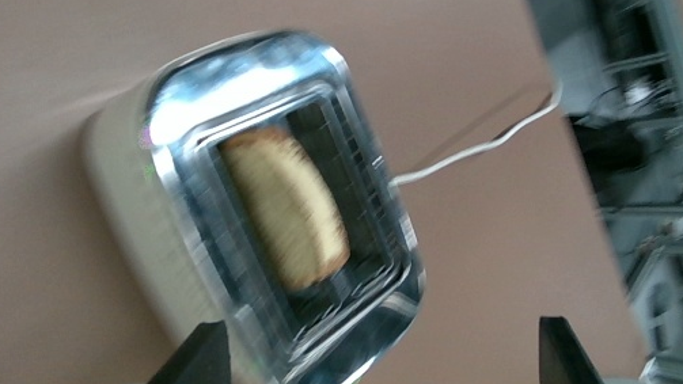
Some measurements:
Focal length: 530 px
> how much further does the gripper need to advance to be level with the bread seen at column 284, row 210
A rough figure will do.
approx. 18 cm
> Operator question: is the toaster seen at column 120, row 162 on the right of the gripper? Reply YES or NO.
NO
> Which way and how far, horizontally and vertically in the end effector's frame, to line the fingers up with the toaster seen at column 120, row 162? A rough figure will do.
19 cm to the left; 2 cm up
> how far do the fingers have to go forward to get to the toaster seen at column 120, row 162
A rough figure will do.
approx. 19 cm
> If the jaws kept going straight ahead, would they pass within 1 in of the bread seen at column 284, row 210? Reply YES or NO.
NO
